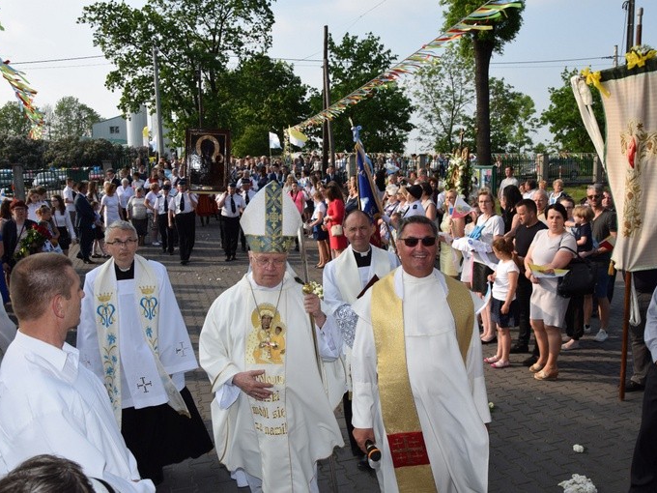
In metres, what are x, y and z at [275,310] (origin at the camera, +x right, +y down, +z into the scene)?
(-0.35, 0.43, 4.37)

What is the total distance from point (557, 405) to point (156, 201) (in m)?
12.8

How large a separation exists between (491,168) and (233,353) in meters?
19.0

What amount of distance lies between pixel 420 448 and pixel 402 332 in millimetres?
712

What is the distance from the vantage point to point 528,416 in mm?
6188

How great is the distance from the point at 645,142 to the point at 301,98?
151 feet

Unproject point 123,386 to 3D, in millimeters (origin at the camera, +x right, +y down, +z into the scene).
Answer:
(-1565, 1064, 4971)

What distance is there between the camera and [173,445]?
201 inches

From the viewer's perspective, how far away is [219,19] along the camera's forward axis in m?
41.6

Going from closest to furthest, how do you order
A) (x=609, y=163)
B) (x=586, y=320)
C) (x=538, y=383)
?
(x=609, y=163)
(x=538, y=383)
(x=586, y=320)

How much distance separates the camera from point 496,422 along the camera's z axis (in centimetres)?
612

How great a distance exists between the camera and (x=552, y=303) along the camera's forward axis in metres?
6.79

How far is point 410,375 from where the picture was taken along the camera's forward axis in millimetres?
3828

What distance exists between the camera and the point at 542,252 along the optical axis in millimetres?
7090

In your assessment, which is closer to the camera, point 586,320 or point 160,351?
point 160,351

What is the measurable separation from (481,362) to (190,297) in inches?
347

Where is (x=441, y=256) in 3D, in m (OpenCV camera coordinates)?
(1.66, 0.15, 9.54)

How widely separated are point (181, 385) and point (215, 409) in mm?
971

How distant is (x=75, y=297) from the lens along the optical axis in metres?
2.73

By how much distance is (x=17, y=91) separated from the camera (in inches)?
294

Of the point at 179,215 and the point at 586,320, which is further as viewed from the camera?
the point at 179,215

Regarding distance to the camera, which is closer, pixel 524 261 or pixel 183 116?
pixel 524 261

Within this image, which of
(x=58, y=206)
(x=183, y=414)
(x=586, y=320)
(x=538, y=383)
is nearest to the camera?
(x=183, y=414)
